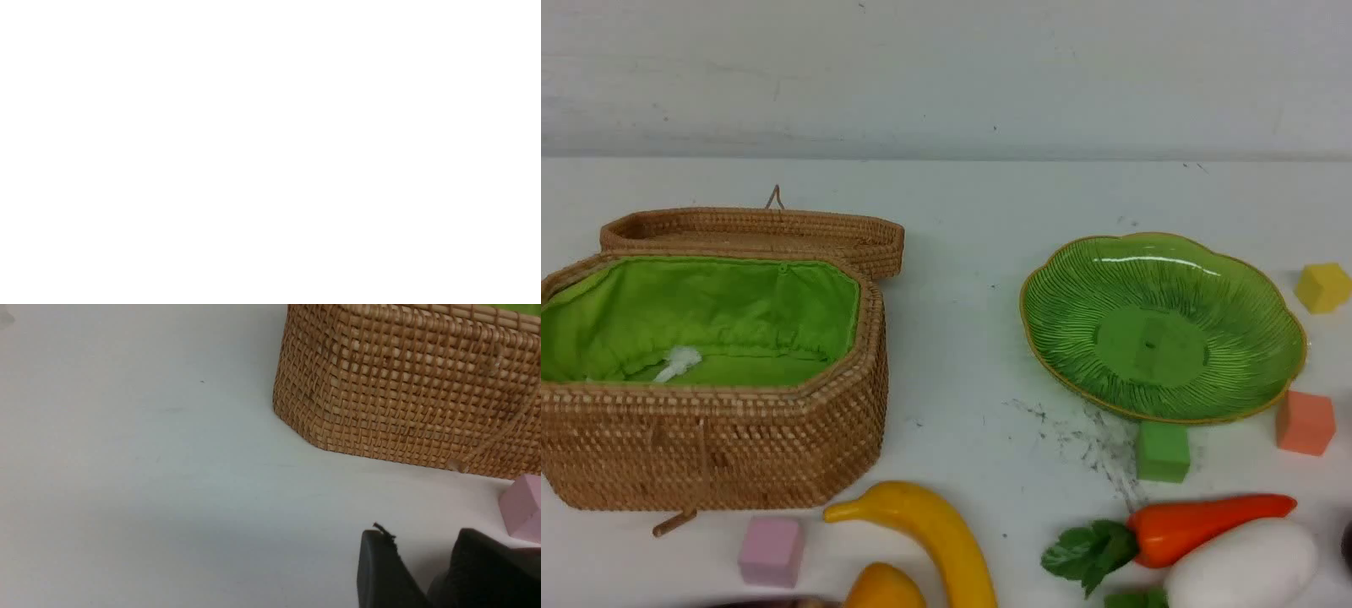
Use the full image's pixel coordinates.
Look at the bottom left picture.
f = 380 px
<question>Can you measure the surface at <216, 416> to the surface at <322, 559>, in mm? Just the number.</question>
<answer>144</answer>
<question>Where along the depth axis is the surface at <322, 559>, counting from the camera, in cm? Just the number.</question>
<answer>22.9</answer>
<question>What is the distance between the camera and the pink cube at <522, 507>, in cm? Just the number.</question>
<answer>26.3</answer>
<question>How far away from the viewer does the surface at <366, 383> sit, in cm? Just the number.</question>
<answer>25.7</answer>
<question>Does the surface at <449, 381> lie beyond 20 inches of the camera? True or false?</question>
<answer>False.</answer>
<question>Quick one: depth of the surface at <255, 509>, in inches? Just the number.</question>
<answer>9.7</answer>
